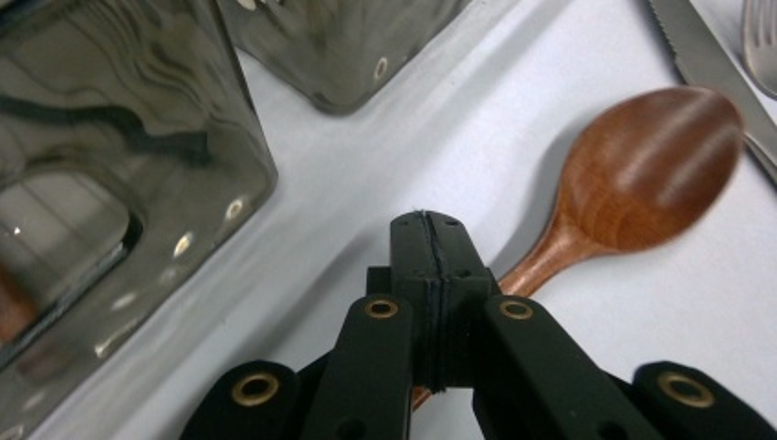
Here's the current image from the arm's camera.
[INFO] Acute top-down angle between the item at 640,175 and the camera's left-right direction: 41 degrees
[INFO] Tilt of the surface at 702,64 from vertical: 87 degrees
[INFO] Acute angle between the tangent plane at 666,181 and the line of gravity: 80 degrees
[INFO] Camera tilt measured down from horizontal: 69 degrees
